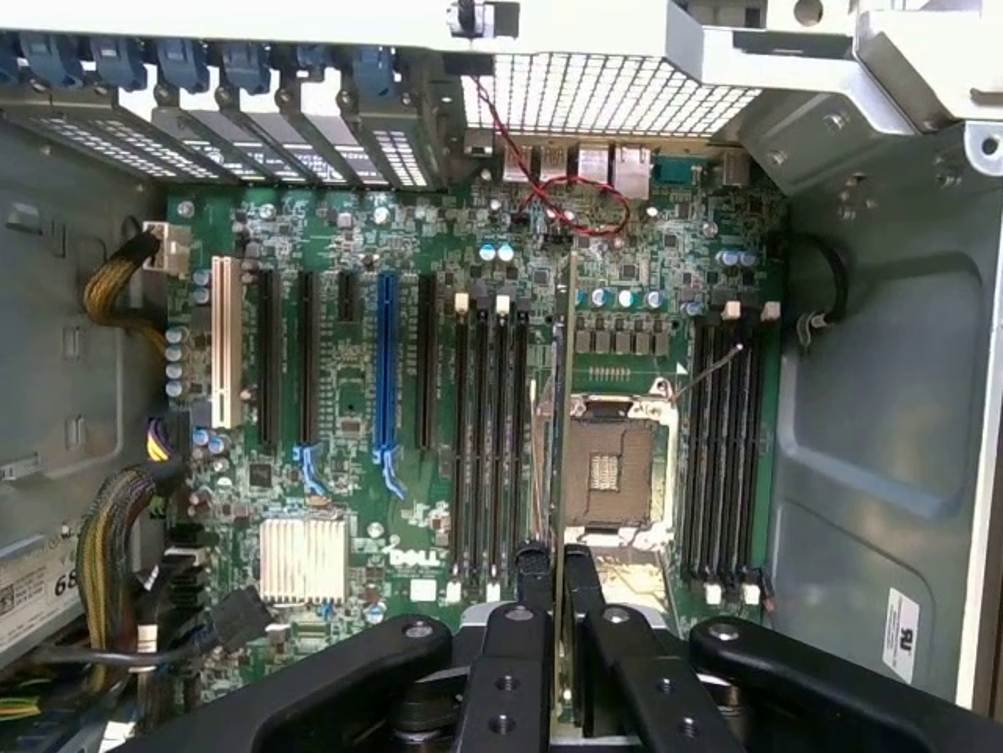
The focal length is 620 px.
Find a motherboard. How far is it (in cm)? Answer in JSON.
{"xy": [370, 361], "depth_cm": 32.4}
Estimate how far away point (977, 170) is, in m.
0.176
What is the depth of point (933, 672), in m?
0.206
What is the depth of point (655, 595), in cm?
33.5
